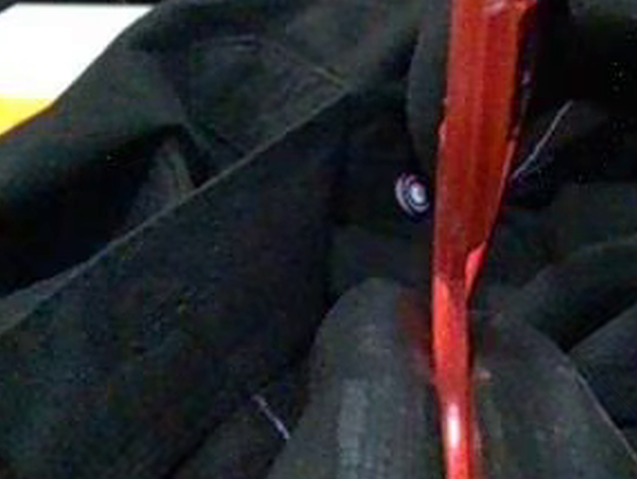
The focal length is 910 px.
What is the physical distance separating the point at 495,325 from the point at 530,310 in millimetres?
83

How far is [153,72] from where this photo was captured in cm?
22.9

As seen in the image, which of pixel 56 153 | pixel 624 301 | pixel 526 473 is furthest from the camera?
pixel 56 153

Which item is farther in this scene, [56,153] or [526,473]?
[56,153]

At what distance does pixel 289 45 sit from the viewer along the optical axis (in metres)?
0.230

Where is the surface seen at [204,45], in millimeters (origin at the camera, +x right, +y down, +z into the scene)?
(-29, -49, 234)

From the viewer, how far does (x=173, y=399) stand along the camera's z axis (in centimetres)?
17.1

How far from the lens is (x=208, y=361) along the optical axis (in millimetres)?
177

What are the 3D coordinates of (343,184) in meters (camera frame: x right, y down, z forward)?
(0.005, -0.012, 0.202)

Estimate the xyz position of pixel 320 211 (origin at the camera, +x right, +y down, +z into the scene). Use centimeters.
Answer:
(0.0, -0.6, 19.7)

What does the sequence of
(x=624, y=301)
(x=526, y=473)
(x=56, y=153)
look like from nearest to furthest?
(x=526, y=473), (x=624, y=301), (x=56, y=153)

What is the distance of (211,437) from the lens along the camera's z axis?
176mm

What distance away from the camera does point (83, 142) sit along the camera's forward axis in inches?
8.64

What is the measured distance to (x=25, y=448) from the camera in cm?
15.5

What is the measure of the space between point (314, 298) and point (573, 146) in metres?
0.066

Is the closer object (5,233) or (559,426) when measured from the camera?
(559,426)

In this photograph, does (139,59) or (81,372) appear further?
(139,59)

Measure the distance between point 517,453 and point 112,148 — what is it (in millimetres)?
170

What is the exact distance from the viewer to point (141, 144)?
0.727 feet

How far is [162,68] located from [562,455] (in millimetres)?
185

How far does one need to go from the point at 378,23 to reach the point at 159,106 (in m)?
0.058

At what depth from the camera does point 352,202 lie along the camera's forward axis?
20.3cm

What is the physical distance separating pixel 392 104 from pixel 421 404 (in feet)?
0.452
